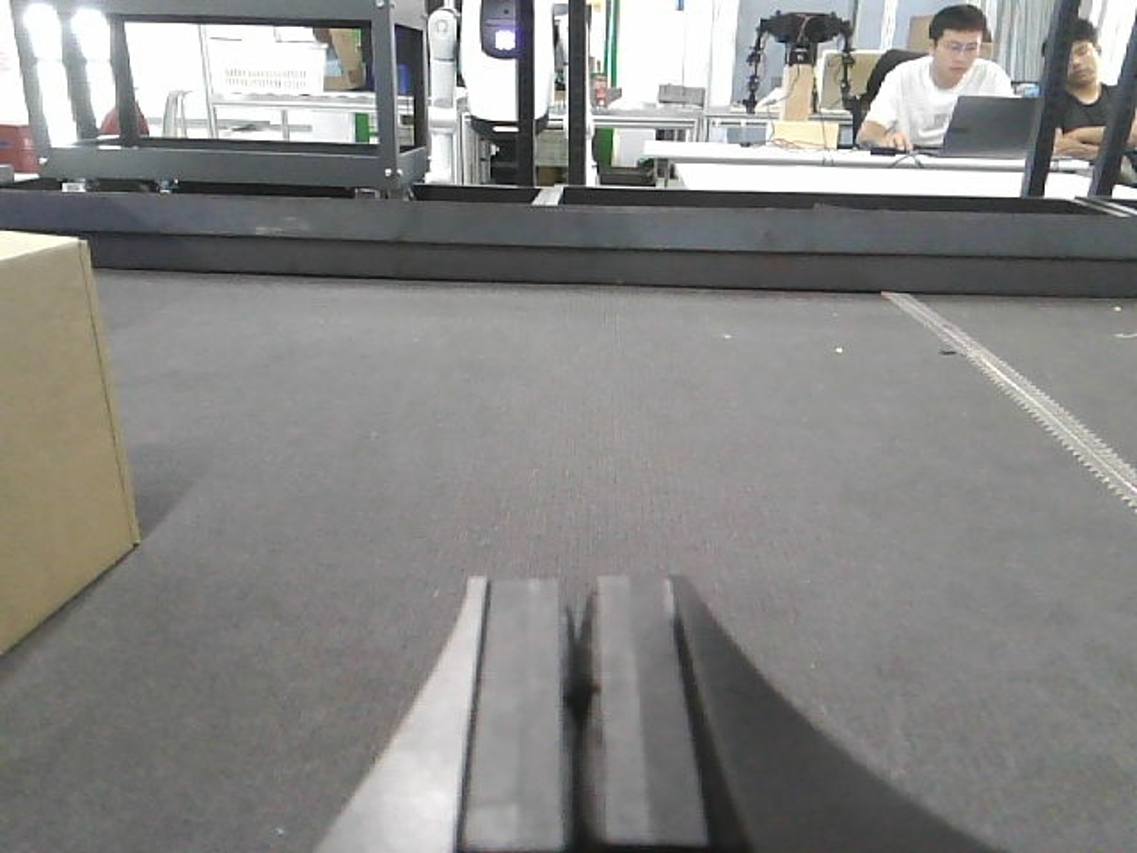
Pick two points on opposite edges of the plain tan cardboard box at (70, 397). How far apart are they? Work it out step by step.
Real size ≈ 15.9 cm
Opposite edges: (70, 239), (70, 597)
Size in pixels = 597 - 239 = 358 px
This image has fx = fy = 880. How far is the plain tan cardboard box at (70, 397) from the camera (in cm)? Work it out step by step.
Depth = focal length · real size / size in pixels = 880 · 15.9 / 358 = 39.1 cm
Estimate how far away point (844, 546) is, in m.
0.455
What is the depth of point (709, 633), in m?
0.099
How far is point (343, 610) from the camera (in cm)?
39.6
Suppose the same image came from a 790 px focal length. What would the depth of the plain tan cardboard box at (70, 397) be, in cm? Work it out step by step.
Depth = focal length · real size / size in pixels = 790 · 15.9 / 358 = 35.1 cm
